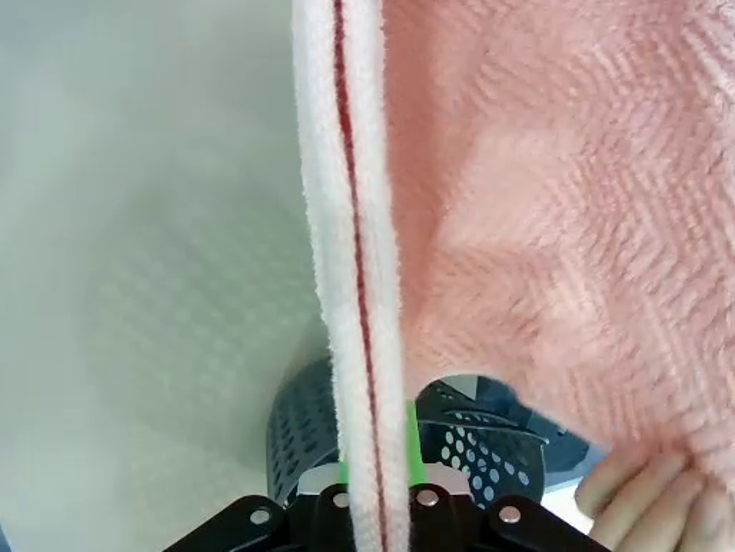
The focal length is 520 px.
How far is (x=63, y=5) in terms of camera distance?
0.38 metres

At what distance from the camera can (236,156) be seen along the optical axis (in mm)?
469

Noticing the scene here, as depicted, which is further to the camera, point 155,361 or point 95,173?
point 155,361

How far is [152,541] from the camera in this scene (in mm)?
525

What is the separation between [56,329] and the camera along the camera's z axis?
44.8 centimetres

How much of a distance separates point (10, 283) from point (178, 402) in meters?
0.21

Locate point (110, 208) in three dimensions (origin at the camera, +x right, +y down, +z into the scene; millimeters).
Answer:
(-240, -66, 443)

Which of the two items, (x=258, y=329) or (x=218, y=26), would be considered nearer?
(x=218, y=26)

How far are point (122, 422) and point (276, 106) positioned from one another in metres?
0.36

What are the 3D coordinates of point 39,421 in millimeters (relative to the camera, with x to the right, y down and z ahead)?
(-349, 150, 458)

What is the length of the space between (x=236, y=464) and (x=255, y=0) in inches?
19.03

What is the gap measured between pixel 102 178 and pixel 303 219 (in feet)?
0.66

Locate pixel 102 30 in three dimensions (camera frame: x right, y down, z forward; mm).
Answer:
(-246, -233, 403)

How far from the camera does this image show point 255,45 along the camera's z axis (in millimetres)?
450

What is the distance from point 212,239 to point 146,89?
6.22 inches

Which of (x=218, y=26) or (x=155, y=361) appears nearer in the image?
(x=218, y=26)

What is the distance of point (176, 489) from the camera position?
20.51 inches

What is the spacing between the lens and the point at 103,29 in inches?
15.86

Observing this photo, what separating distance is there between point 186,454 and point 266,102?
0.38m

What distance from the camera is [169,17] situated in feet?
1.38

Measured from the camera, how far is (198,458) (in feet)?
1.71
